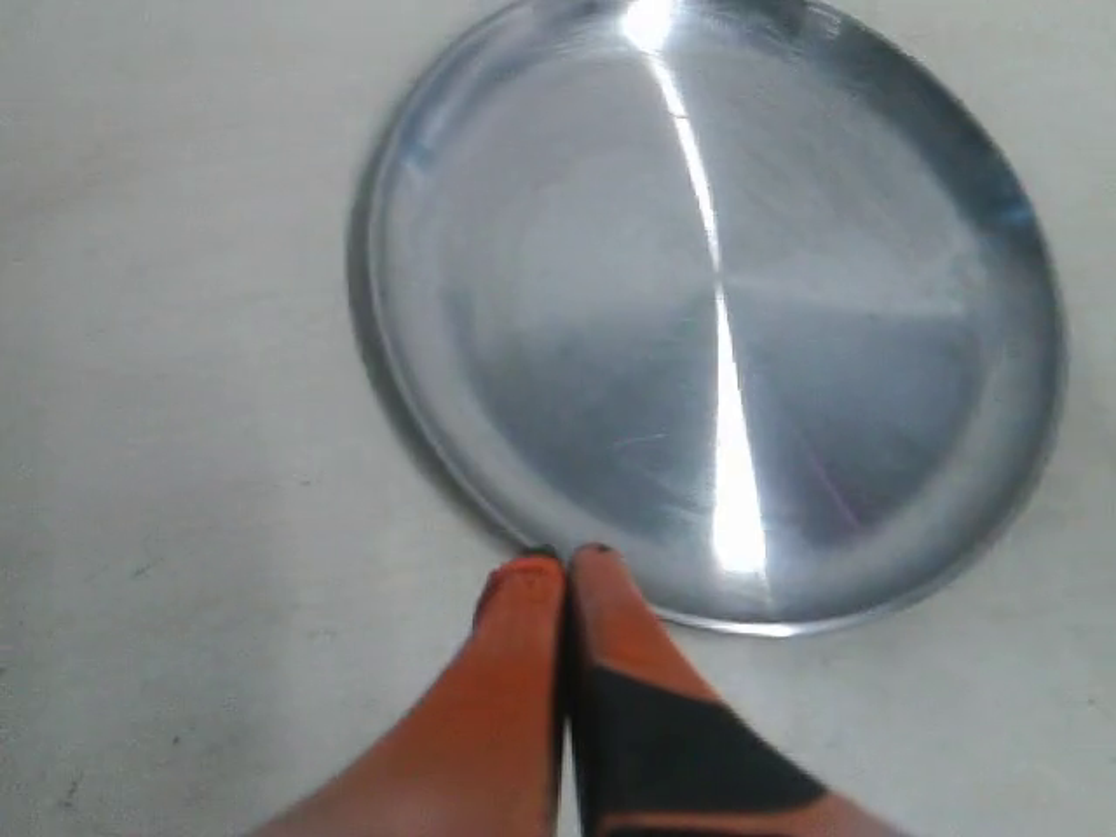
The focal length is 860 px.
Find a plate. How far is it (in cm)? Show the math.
Position in the image: (576, 314)
Edge pixels: (354, 318), (1061, 318)
Size in the image = 1061 − 354 = 707 px
True size ≈ 25.4 cm
Depth = focal length × true size ÷ size in the image = 860 × 25.4 ÷ 707 = 30.9 cm
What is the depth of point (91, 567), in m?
0.25
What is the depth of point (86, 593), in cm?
24.6
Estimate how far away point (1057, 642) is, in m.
0.29
